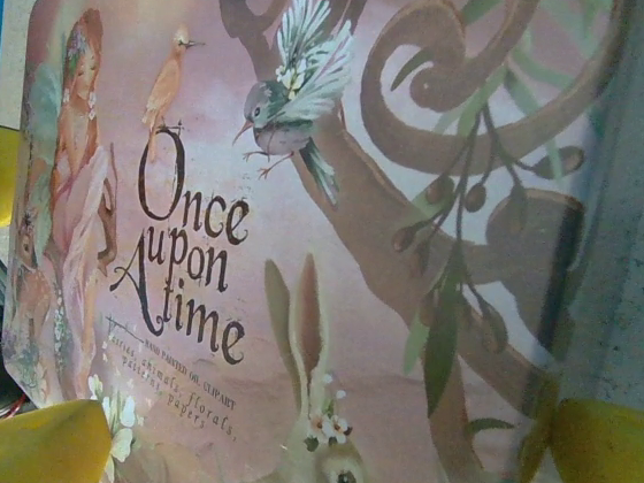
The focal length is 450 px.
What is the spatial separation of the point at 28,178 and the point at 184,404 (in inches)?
5.77

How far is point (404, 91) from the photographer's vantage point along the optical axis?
7.9 cm

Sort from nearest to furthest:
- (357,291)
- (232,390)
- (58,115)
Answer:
(357,291), (232,390), (58,115)

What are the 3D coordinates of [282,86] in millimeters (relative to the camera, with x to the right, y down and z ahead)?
(-8, -33, 97)

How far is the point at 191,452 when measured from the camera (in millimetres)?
118

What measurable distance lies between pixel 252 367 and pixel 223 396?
0.01 m

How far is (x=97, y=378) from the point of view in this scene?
0.510 feet

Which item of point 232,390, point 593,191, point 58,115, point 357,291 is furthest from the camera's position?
point 58,115

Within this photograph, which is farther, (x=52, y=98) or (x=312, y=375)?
(x=52, y=98)

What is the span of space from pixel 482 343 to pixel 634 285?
0.273 feet

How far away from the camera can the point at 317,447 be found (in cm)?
8.9

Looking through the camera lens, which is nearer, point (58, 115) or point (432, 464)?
point (432, 464)

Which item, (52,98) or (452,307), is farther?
(52,98)

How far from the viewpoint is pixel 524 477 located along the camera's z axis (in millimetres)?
69

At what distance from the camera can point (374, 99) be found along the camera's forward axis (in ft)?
0.27

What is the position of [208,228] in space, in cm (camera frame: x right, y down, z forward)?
(-2.8, -0.3, 11.3)

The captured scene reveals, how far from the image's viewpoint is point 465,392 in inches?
2.79

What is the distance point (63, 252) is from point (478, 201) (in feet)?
0.54

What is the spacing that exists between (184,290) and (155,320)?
0.02m

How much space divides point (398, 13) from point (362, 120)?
0.02m

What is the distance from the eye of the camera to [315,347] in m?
0.09

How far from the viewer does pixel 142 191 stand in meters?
0.14

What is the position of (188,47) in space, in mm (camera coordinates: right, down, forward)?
(-36, -51, 120)
